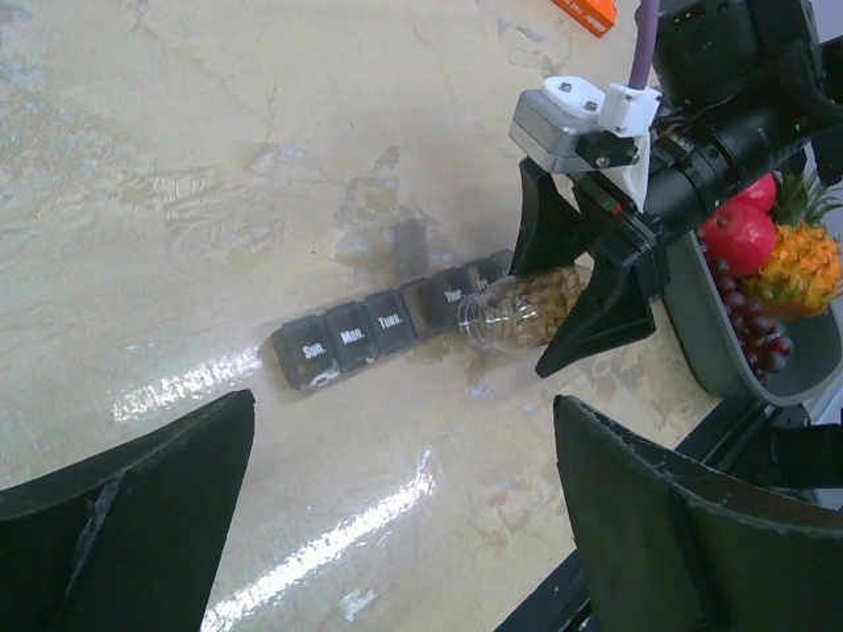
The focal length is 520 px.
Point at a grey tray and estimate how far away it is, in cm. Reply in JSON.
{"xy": [721, 369], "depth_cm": 48.8}
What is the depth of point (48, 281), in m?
0.256
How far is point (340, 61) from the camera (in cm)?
39.8
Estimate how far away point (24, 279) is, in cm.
25.1
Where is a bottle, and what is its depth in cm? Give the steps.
Location: (516, 315)
Edge pixels: (521, 275), (532, 348)
Apparent size = sqrt((532 - 521)**2 + (348 - 275)**2) = 74 px
Actual size ~ 4.8 cm
Depth = focal length * actual size / apparent size = 520 * 4.8 / 74 = 33.7 cm
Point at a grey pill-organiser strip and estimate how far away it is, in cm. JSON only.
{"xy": [335, 342], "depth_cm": 30.3}
